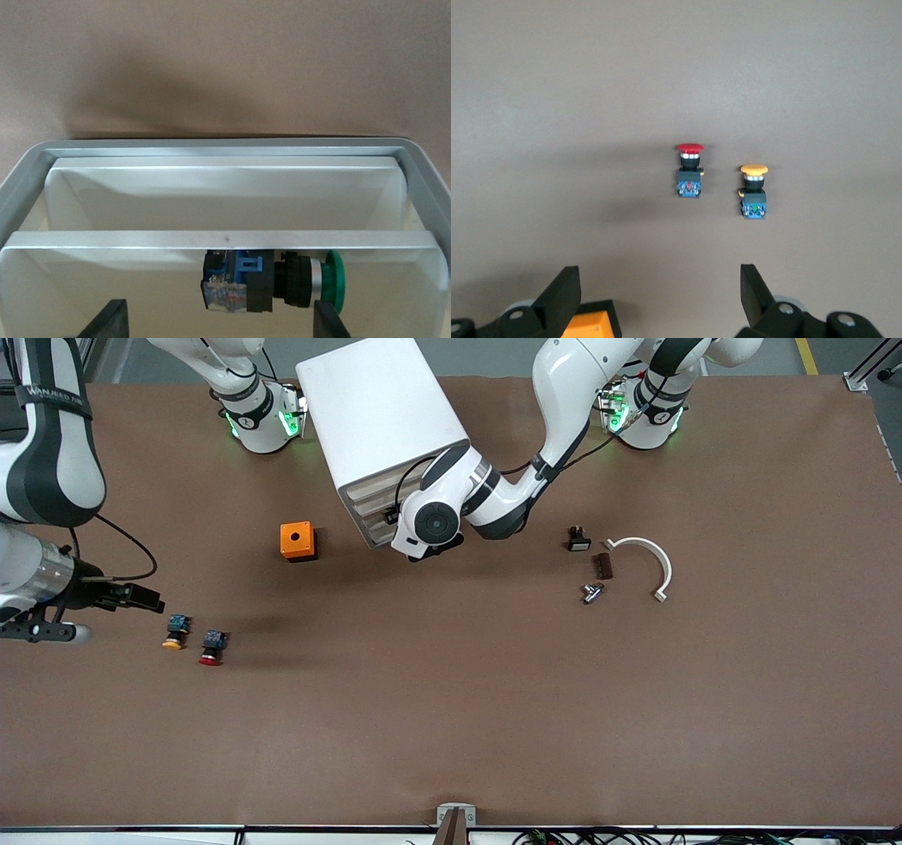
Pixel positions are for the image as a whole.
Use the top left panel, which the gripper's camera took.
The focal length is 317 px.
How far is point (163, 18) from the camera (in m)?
0.179
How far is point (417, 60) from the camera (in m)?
0.190
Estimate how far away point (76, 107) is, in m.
0.225
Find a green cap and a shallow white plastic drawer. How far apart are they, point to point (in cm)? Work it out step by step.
Green cap: pixel (333, 281), depth ≈ 17.1 cm
Shallow white plastic drawer: pixel (223, 195), depth ≈ 24.8 cm
Offset in the image plane ≈ 8.0 cm
Depth offset = 24.8 − 17.1 = 7.7 cm
Straight-line distance = √(offset in the image plane² + depth offset²) = √(8.0² + 7.7²) = 11.1 cm
